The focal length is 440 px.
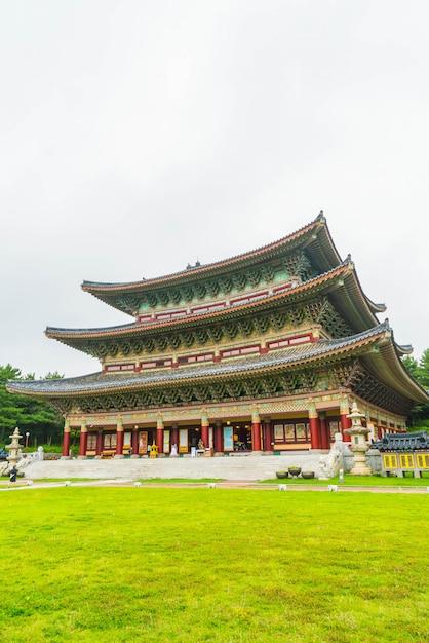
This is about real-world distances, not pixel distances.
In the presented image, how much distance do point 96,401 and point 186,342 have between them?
909 cm

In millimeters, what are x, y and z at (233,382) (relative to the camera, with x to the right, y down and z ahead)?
(1335, 4293, 30875)

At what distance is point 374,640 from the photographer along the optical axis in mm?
3799

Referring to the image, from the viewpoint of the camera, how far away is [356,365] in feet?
85.3

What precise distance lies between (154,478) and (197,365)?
1126 centimetres

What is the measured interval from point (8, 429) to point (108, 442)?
27207 millimetres

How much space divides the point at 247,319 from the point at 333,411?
901 centimetres

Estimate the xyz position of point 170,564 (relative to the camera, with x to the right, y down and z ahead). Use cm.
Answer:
(-61, 339, 613)

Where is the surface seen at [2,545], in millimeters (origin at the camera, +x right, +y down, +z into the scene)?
(-3691, 3906, 7648)

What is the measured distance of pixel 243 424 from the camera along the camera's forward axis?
113ft

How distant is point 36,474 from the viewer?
31672 millimetres

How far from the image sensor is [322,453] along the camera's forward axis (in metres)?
26.4

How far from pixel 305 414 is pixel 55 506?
2041cm

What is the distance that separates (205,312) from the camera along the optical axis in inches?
1336

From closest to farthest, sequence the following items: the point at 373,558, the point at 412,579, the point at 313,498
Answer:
the point at 412,579, the point at 373,558, the point at 313,498

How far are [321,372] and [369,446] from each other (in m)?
6.15

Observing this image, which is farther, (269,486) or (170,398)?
(170,398)

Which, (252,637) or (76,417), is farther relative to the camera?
(76,417)

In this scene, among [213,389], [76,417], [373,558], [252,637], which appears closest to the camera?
[252,637]

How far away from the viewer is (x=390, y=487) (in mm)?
16469

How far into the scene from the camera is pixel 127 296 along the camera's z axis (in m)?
41.3

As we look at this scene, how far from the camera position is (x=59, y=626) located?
4238mm

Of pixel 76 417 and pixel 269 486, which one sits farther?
pixel 76 417
